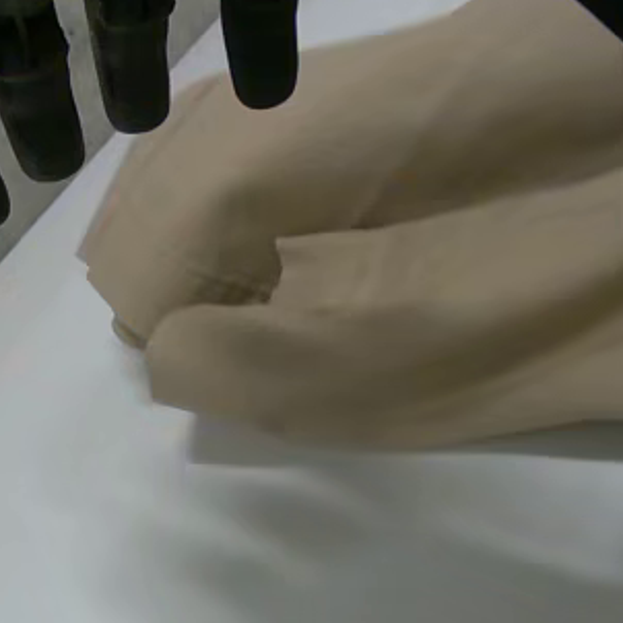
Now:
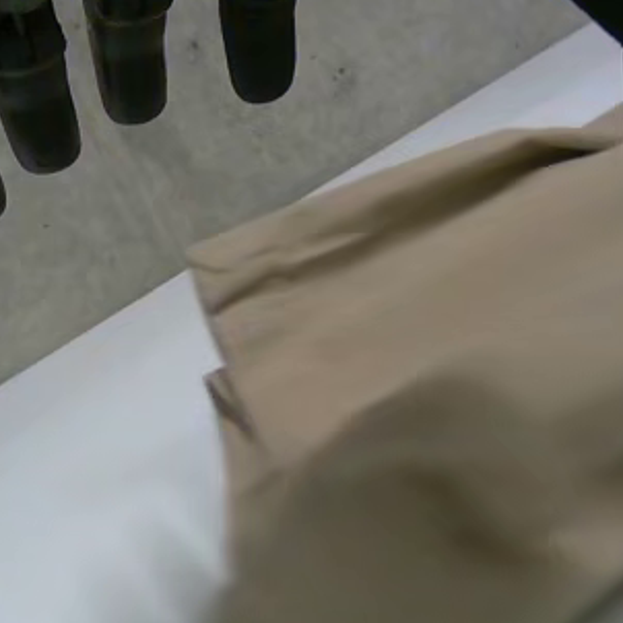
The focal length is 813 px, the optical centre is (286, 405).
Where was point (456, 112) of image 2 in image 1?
[202, 46]
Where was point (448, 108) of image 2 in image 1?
[192, 43]
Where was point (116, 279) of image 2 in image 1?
out of view
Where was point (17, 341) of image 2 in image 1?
out of view
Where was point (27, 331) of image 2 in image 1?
out of view
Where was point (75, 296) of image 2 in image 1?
out of view
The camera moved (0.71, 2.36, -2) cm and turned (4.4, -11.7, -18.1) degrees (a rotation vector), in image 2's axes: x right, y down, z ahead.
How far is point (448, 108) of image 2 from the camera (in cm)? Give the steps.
Match in image 1: (192, 43)
Lens distortion: small
Without the rotation = (192, 43) rotated by (-4.4, 11.7, 18.1) degrees = (462, 126)
Disparity in y = 126 - 108 = 18 px
Pixels from centre = 126 - 405 = -279 px
Depth = (focal length * move down - pixels from centre * move ahead) / disparity = (813 * 2.36 - (-279) * (-2)) / 18 = (1918.68 - 558) / 18 = 1360.68 / 18 = 75.6 cm
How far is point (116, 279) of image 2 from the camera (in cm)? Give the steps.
Match in image 1: out of view, so can't triangulate
Estimated depth: about 66.5 cm
